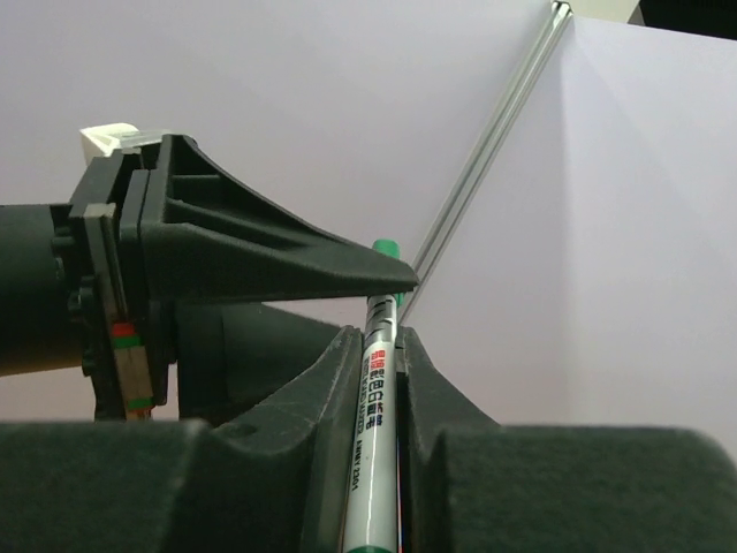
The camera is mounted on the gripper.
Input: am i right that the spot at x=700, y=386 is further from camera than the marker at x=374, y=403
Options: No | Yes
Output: Yes
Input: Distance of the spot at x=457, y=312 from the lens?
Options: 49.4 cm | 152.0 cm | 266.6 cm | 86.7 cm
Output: 86.7 cm
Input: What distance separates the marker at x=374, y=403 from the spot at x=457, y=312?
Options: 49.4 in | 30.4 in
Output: 30.4 in
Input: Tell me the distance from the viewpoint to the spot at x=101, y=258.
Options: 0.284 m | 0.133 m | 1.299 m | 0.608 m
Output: 0.133 m
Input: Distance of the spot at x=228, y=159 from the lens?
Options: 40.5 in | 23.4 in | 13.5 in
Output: 23.4 in
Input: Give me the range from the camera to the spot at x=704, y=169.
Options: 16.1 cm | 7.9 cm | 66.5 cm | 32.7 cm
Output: 66.5 cm
